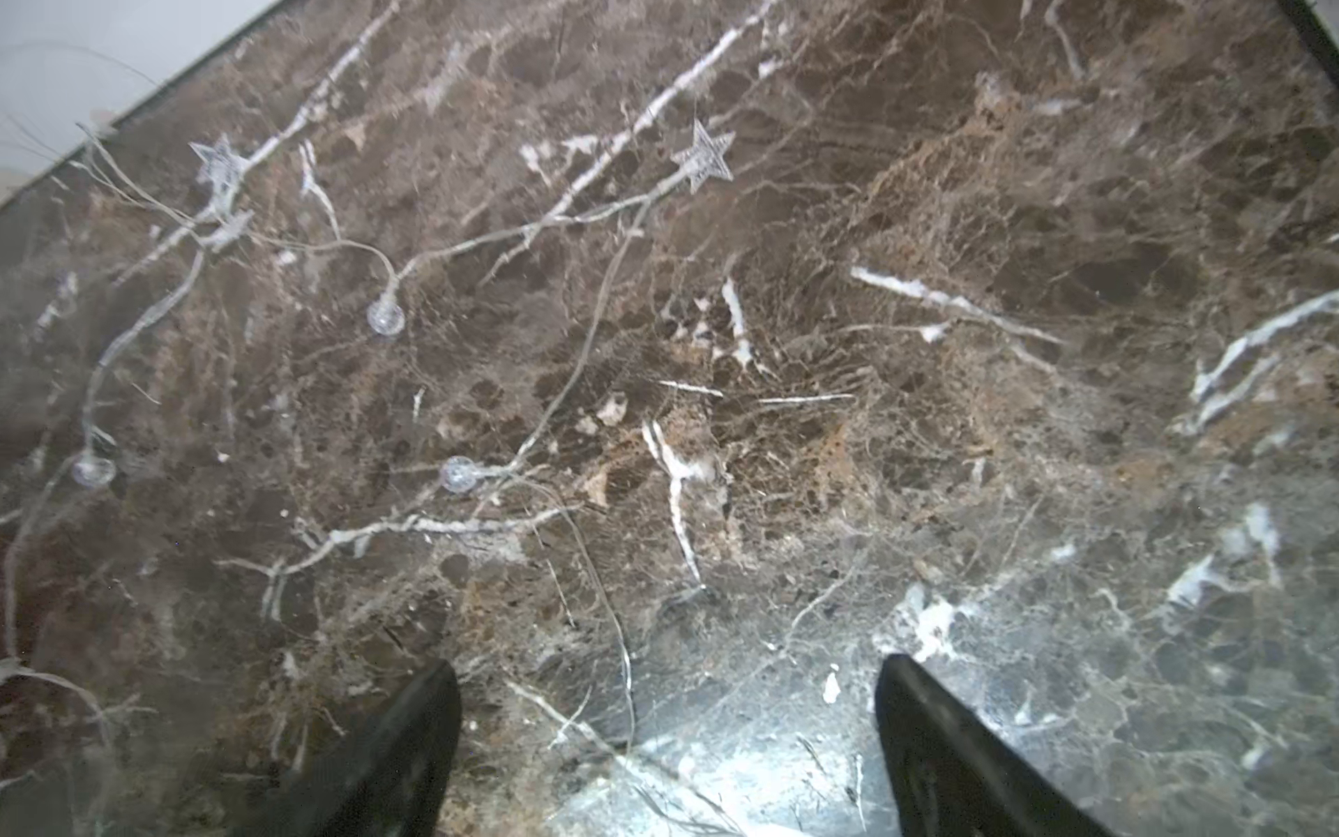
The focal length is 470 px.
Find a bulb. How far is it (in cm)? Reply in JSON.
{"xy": [457, 472], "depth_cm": 24.2}
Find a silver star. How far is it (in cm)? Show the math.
Pixel: (699, 161)
Edges: (671, 155), (722, 157)
Span in pixels = sqrt((722 - 671)^2 + (157 - 155)^2) = 51 px
Real span: about 2.5 cm
Depth = focal length * real span / span in pixels = 470 * 2.5 / 51 = 23.0 cm
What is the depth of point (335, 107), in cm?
28.1
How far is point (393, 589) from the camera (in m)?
0.245
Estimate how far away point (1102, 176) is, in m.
0.188
